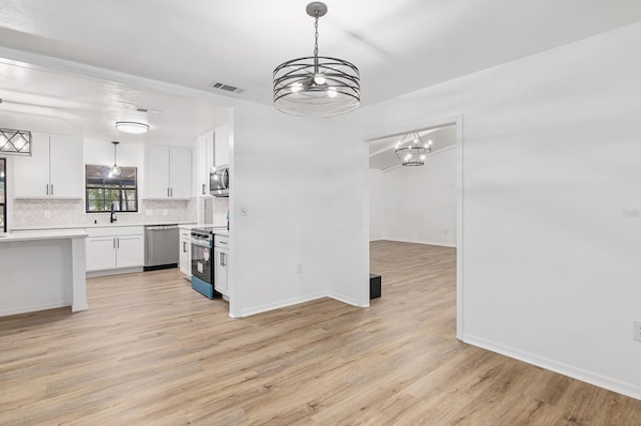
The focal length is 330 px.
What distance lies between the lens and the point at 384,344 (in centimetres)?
307

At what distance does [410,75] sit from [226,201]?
382 cm

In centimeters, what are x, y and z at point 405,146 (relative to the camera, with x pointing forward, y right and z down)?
(943, 242, -192)

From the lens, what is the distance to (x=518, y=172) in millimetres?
2782

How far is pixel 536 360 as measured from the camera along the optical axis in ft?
8.84

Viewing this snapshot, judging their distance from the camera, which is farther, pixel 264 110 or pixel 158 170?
pixel 158 170

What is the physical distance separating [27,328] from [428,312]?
443cm

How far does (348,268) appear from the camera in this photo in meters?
4.31

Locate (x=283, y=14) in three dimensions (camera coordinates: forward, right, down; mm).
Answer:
(2135, -245, -1295)

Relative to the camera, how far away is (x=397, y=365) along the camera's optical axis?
8.76 feet

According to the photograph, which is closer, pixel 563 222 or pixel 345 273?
pixel 563 222

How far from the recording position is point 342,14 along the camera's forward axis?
2.14 meters

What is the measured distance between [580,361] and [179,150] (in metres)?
6.96

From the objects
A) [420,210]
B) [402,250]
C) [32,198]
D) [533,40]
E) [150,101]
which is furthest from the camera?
[420,210]

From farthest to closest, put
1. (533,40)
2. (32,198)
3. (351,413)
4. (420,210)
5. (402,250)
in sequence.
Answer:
1. (420,210)
2. (402,250)
3. (32,198)
4. (533,40)
5. (351,413)

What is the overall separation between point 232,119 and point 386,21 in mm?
2162

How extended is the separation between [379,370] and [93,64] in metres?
3.61

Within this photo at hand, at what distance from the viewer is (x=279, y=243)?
4.17 metres

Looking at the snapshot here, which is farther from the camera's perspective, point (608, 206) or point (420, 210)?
point (420, 210)

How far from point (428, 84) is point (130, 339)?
12.8 ft

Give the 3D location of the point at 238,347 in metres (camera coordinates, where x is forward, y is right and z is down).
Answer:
(2.99, -0.76, 1.23)

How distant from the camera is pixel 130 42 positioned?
2.52m

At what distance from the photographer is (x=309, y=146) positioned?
444cm
